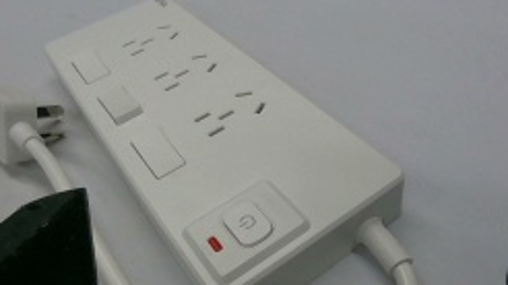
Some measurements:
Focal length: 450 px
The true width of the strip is 84 mm.
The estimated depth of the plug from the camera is 214 mm.
